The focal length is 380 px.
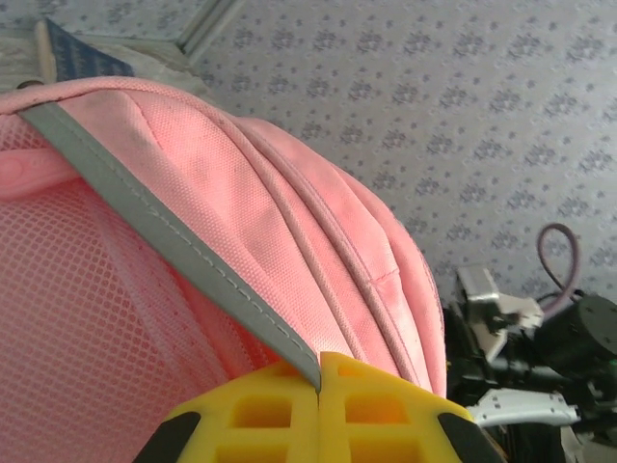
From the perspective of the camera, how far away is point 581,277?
0.730 meters

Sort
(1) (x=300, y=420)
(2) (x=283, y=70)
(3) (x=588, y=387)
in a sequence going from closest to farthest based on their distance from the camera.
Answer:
(1) (x=300, y=420)
(3) (x=588, y=387)
(2) (x=283, y=70)

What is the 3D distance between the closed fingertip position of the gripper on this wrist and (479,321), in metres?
0.268

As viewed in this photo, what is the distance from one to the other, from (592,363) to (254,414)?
0.348 meters

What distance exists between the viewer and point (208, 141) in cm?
11.6

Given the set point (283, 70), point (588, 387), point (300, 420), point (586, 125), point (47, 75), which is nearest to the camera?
point (300, 420)

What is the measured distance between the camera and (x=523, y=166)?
0.683m

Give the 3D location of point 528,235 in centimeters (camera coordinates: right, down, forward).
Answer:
(43.1, 0.8, 72.8)

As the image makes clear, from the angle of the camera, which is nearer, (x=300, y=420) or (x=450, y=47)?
(x=300, y=420)

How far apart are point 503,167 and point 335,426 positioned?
745 millimetres

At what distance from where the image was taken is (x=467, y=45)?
638mm

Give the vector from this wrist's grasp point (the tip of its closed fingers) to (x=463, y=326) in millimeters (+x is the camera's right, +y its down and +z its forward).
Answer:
(136, 49, 239)

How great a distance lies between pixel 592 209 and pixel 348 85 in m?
0.501

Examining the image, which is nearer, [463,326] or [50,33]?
[463,326]

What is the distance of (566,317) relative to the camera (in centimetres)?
31.9

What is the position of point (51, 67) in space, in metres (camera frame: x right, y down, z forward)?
(-0.311, -0.201, 0.457)

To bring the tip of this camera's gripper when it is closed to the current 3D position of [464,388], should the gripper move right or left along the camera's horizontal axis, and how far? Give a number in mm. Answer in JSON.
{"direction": "right", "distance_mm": 136}

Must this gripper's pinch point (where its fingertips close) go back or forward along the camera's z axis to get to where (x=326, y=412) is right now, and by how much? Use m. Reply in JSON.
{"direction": "back", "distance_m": 0.029}

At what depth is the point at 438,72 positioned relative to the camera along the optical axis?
66.8cm

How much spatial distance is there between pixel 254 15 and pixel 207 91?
0.171 m

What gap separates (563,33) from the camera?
1.937 feet

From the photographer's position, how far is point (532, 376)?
335 millimetres

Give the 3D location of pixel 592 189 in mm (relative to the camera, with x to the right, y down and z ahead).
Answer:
(508, -75, 664)

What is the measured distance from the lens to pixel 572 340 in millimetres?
313

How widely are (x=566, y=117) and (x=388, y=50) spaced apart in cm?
32.5

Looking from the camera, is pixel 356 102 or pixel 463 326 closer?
pixel 463 326

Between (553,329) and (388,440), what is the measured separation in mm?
340
